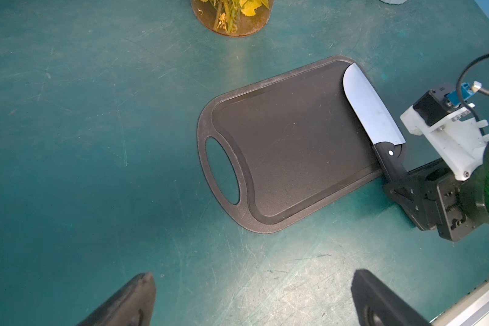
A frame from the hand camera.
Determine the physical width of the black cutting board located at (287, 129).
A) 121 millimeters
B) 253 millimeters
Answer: B)
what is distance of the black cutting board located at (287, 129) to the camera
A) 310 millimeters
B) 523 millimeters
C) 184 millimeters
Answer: A)
